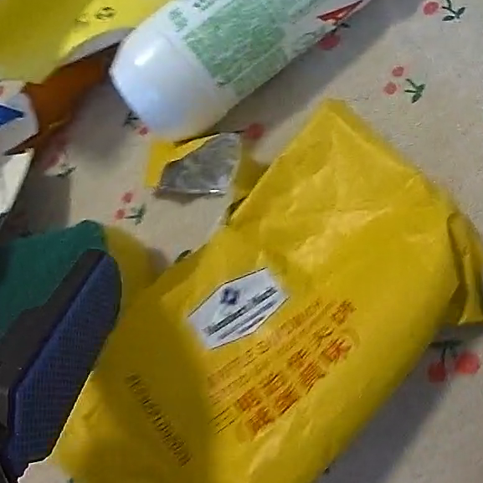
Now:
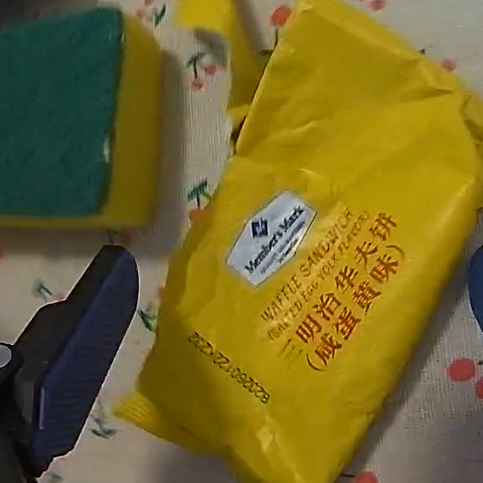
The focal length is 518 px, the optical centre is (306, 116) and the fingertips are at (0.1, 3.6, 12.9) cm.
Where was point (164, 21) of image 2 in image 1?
[144, 219]
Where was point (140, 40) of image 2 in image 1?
[123, 246]
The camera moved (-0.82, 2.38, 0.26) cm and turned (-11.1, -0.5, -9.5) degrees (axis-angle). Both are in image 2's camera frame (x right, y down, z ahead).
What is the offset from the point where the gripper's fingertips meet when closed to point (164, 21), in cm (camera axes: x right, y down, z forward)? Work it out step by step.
In image 1: (144, 219)
Lens distortion: too large to triangulate
Depth by eye ≈ 16.3 cm
Right of the camera ≈ -4.6 cm
Down from the camera ≈ -3.1 cm
Offset = (right, down, depth) − fingertips = (-4.6, -3.1, 16.3) − (0.1, 3.6, 12.9) = (-4.7, -6.7, 3.4) cm
Between the fingers? no
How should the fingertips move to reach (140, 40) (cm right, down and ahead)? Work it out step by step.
In image 1: (123, 246)
Lens distortion: too large to triangulate
Depth by eye ≈ 14.0 cm
Right of the camera ≈ -4.7 cm
Down from the camera ≈ -2.1 cm
Offset = (right, down, depth) − fingertips = (-4.7, -2.1, 14.0) − (0.1, 3.6, 12.9) = (-4.8, -5.7, 1.1) cm
Between the fingers? no
